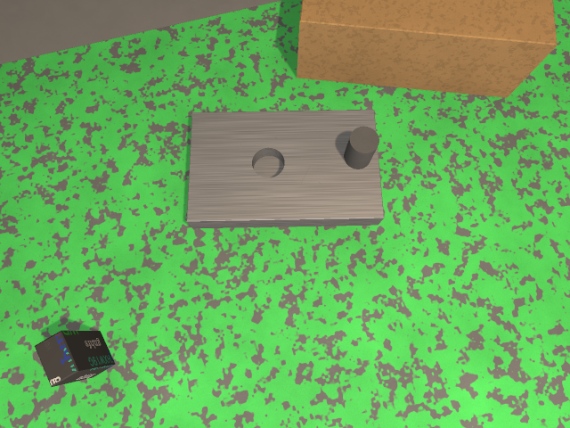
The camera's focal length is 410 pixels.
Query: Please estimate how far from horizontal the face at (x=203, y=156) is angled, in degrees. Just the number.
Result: 0
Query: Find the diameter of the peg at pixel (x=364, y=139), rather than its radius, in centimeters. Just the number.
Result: 2
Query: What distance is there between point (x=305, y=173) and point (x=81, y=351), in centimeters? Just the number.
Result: 21
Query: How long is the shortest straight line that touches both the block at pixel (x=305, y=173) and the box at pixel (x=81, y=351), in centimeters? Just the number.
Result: 11
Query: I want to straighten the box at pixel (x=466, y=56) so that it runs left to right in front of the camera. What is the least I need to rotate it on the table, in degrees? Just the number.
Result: 6
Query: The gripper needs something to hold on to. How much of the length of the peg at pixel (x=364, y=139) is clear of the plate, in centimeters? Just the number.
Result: 3
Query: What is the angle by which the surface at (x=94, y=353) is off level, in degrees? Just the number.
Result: 90
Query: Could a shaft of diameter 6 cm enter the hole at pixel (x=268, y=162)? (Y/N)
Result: N
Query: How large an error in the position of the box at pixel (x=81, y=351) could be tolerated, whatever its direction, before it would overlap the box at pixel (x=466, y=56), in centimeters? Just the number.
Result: 28
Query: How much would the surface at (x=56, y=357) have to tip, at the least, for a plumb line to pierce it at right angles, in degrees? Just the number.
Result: 0
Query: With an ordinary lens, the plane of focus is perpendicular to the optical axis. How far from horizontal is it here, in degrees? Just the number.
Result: 16
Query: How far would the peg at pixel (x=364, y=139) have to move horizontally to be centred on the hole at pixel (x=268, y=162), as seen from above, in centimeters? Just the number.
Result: 7
